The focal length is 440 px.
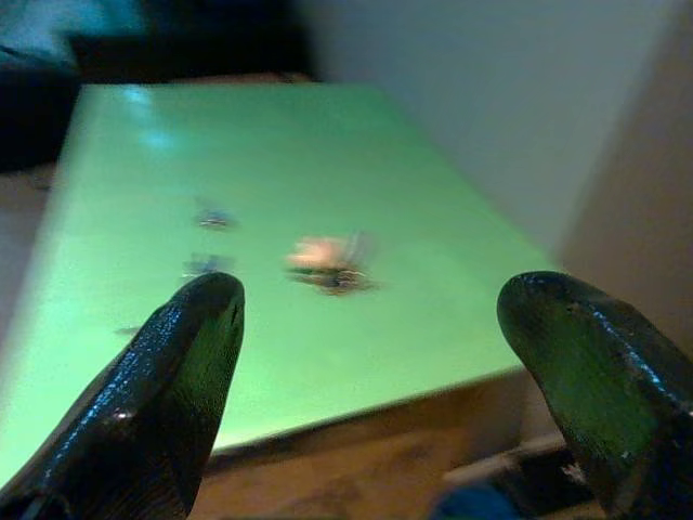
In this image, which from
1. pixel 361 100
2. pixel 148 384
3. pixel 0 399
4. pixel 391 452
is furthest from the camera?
pixel 361 100

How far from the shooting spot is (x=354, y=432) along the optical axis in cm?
31.3

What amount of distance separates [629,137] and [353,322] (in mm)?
266

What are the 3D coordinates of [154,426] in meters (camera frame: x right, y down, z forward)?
(-0.027, 0.024, 0.061)

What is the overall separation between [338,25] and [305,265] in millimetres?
678

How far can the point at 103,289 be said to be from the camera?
35.2 centimetres

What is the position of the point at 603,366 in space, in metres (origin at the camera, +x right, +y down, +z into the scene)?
(0.041, 0.018, 0.070)

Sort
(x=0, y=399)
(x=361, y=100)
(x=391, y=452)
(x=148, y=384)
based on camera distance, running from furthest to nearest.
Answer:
(x=361, y=100) → (x=391, y=452) → (x=0, y=399) → (x=148, y=384)

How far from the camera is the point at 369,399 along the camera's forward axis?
302mm

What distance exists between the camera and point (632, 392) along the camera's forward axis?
64 millimetres

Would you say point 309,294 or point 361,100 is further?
point 361,100

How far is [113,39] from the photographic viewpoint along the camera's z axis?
0.890 m

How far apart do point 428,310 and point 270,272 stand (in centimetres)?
14.0

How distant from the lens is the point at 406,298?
0.379 m

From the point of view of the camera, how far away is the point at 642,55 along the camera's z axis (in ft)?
1.083

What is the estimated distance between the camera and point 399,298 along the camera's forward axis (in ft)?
1.240

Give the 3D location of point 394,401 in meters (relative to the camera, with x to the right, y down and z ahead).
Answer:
(0.032, 0.101, 0.304)

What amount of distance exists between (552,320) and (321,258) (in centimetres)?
31.2

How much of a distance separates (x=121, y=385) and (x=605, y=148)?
0.414m

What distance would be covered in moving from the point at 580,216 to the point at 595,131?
7.6cm

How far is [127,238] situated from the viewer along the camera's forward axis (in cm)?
40.1

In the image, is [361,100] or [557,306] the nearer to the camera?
[557,306]

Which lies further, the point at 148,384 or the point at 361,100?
the point at 361,100
